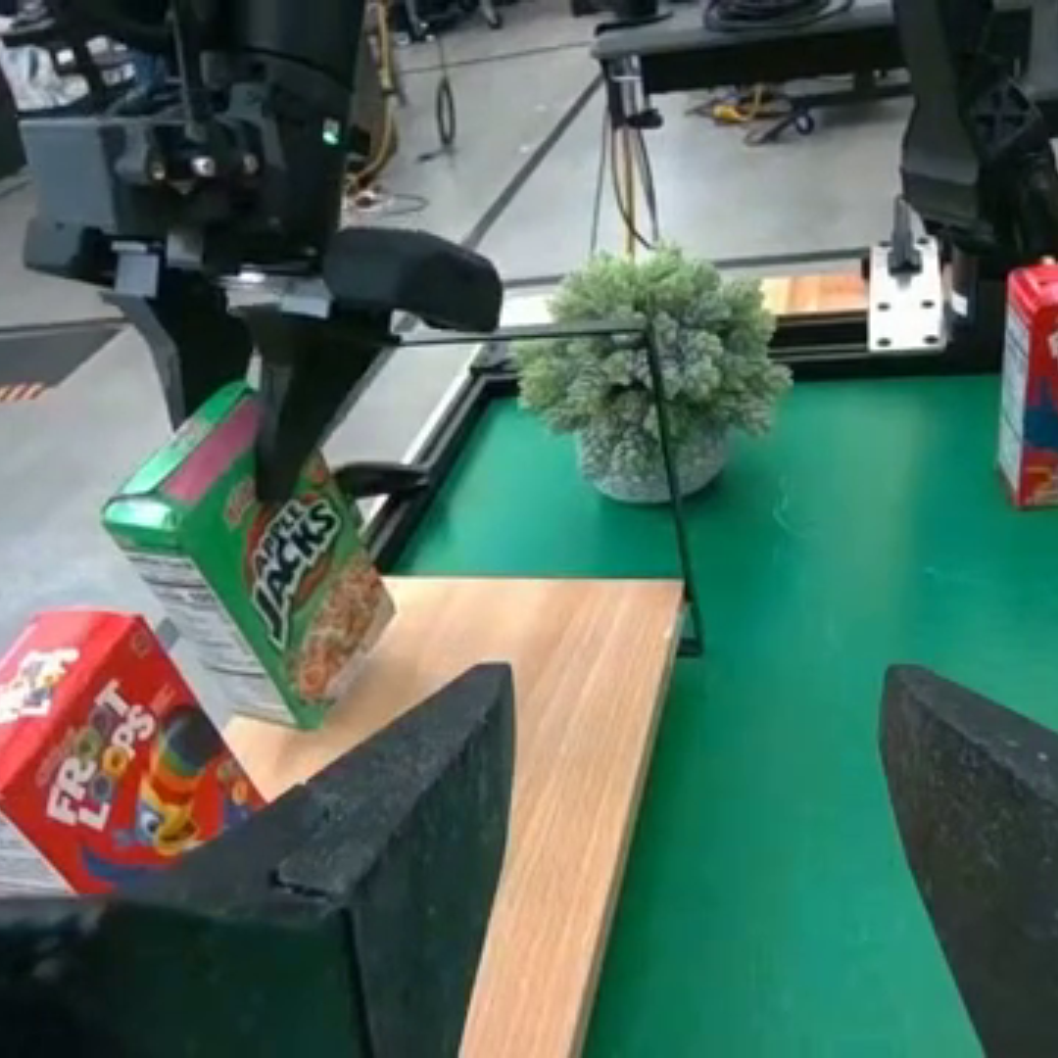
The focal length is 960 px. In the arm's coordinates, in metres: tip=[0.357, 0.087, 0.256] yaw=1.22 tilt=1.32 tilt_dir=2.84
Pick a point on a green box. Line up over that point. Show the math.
Green box: pixel (254, 589)
Going straight down, the gripper lands: below the image
Error right in the image ~ -0.172 m
Error up in the image ~ 0.209 m
Image right, in the arm's axes = (cos(yaw), sin(yaw)) = (cos(1.22), sin(1.22)) = (0.344, 0.939)
Image up, in the arm's axes = (-sin(yaw), cos(yaw)) = (-0.939, 0.344)
Move = error right * image right + error up * image up = -0.172 * (0.344, 0.939) + 0.209 * (-0.939, 0.344) = (-0.255, -0.090) m
Goal = tip + move = (0.357, 0.087) + (-0.255, -0.090) = (0.102, -0.003) m
Length of the move = sqrt((-0.255)**2 + (-0.090)**2) = 0.270 m
Already lined up (within 0.02 m)? 0.270 >= 0.02, so no
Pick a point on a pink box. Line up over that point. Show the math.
Pink box: pixel (63, 747)
Going straight down, the gripper lands: below the image
Error right in the image ~ -0.193 m
Error up in the image ~ 0.114 m
Image right, in the arm's axes = (cos(yaw), sin(yaw)) = (cos(1.22), sin(1.22)) = (0.344, 0.939)
Image up, in the arm's axes = (-sin(yaw), cos(yaw)) = (-0.939, 0.344)
Move = error right * image right + error up * image up = -0.193 * (0.344, 0.939) + 0.114 * (-0.939, 0.344) = (-0.173, -0.142) m
Goal = tip + move = (0.357, 0.087) + (-0.173, -0.142) = (0.184, -0.055) m
Length of the move = sqrt((-0.173)**2 + (-0.142)**2) = 0.224 m
Already lined up (within 0.02 m)? 0.224 >= 0.02, so no
